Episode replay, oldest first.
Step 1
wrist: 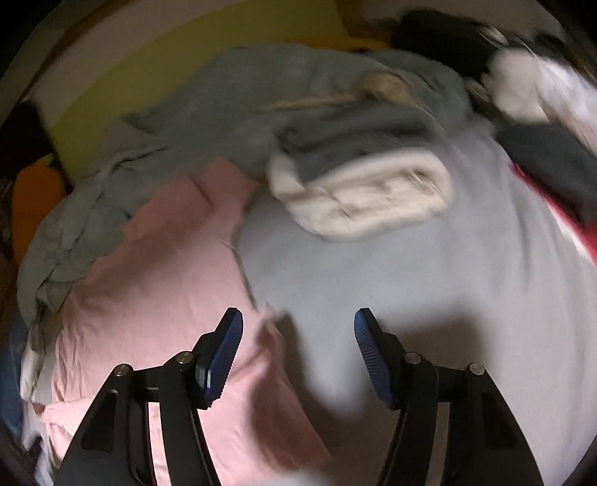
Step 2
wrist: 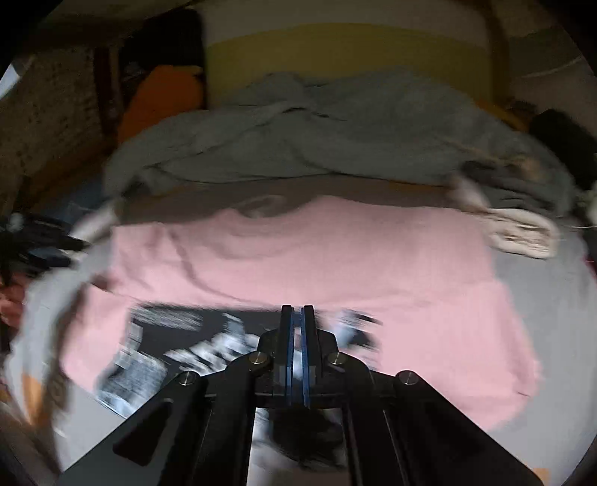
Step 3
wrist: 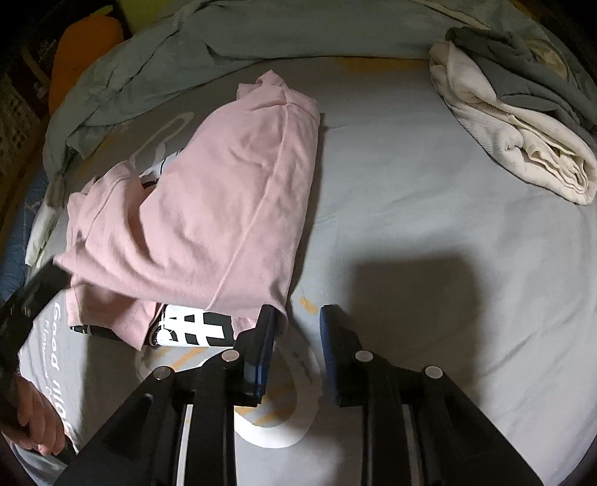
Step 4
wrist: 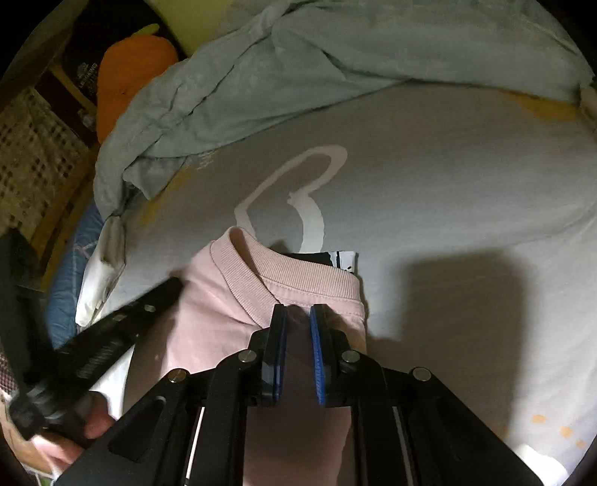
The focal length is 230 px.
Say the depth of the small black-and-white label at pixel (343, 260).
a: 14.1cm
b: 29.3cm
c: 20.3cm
a
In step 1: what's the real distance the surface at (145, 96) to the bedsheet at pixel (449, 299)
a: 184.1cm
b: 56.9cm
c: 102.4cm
c
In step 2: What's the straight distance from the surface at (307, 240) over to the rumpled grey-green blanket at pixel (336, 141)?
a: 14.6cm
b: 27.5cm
b
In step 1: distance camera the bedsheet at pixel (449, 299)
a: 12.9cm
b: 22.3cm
a
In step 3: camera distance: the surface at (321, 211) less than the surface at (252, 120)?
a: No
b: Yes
a
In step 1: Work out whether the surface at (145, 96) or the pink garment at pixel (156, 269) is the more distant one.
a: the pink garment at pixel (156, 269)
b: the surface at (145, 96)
b
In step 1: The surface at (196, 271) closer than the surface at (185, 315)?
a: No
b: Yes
a
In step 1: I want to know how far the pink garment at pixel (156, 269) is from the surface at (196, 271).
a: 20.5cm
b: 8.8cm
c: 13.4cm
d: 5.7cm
b
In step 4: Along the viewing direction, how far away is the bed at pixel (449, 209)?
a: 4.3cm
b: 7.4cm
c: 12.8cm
c
